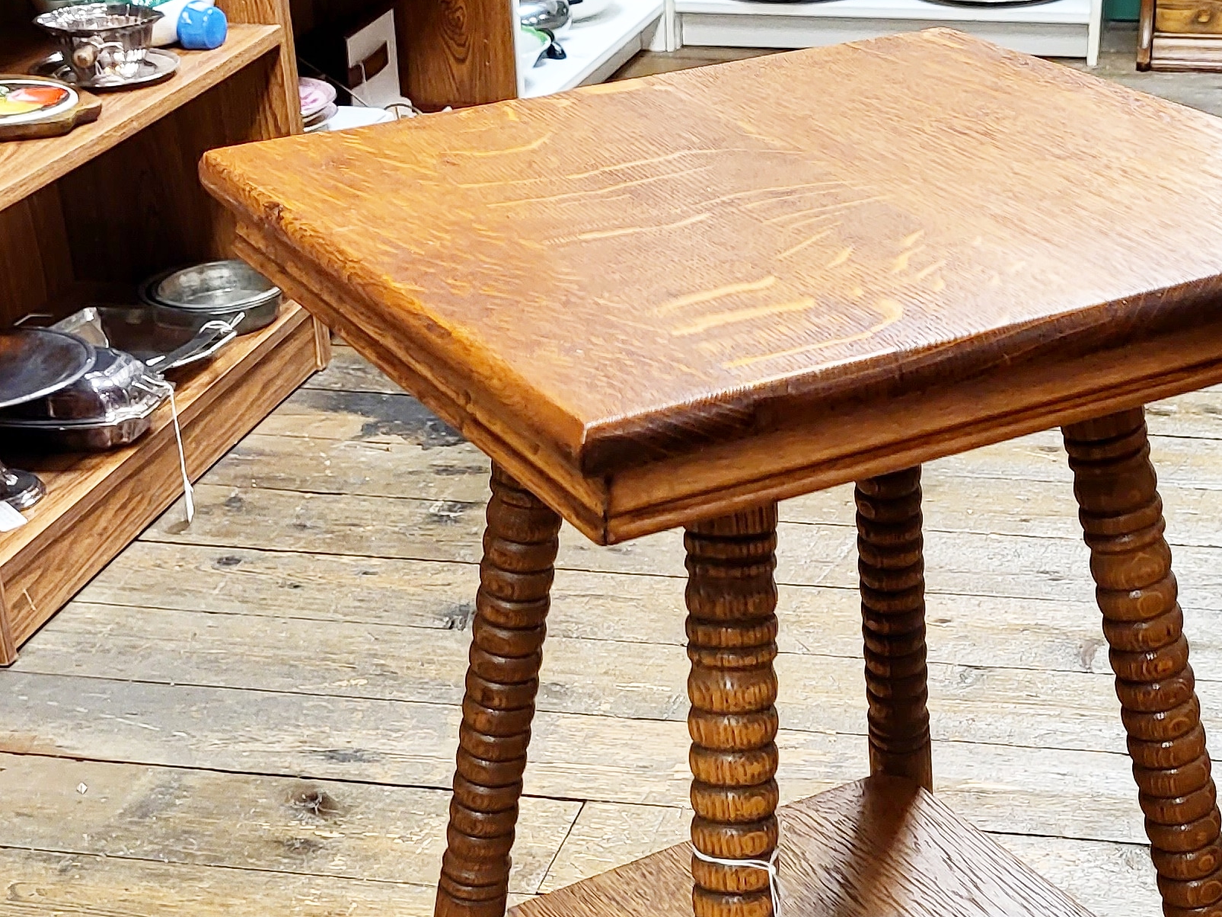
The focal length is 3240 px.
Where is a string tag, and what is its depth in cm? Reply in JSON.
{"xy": [180, 447], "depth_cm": 418.6}
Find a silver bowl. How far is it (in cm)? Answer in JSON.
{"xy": [216, 292], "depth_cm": 439.6}
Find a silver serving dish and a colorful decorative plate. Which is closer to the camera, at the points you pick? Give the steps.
Silver serving dish: at (154, 333), depth ≈ 430.8 cm
Colorful decorative plate: at (7, 102), depth ≈ 390.9 cm
Depths: 390.9 < 430.8
Closer to the camera: colorful decorative plate
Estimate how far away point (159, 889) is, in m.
3.465
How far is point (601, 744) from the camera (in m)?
3.701
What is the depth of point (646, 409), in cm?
230.4
